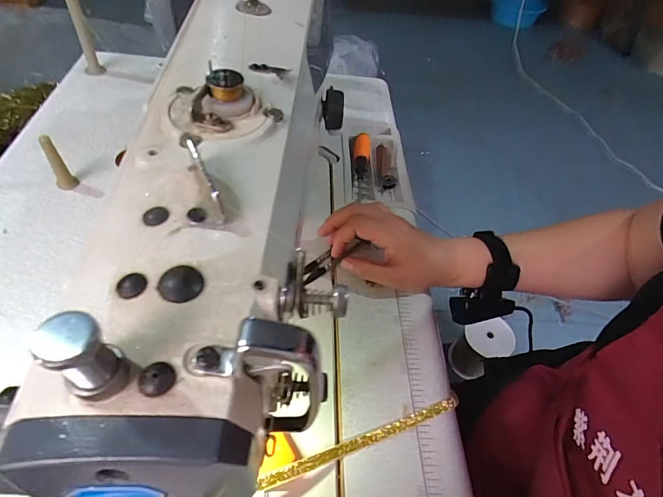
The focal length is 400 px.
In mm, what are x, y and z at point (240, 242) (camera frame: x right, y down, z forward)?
(-39, -2, 170)

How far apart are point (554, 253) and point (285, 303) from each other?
0.362m

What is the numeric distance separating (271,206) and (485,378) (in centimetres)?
46.7

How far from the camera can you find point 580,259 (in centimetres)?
41.7

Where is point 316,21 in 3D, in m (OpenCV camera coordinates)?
(-0.014, -0.207, 0.361)

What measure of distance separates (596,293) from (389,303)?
231 mm

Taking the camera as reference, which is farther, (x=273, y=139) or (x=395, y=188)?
(x=395, y=188)

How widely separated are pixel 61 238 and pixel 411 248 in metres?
0.372

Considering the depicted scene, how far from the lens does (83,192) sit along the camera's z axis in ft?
1.542

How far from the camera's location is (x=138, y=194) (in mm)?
183

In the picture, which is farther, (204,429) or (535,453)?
(535,453)

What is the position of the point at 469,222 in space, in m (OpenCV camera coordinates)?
(0.724, -0.139, 2.072)

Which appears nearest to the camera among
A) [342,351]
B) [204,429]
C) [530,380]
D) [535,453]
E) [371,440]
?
[204,429]

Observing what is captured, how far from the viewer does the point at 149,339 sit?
0.449ft

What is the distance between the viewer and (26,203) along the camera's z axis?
17.56 inches

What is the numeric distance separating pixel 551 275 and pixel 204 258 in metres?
0.393

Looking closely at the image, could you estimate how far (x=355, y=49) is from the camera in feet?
4.554

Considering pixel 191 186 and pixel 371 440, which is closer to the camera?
pixel 191 186

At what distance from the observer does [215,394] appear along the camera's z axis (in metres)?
0.130

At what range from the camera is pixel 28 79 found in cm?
201.7

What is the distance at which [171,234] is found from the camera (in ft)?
0.544

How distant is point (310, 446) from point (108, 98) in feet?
1.887

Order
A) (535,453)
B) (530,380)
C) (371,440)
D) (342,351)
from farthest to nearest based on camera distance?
(530,380) > (535,453) > (342,351) > (371,440)
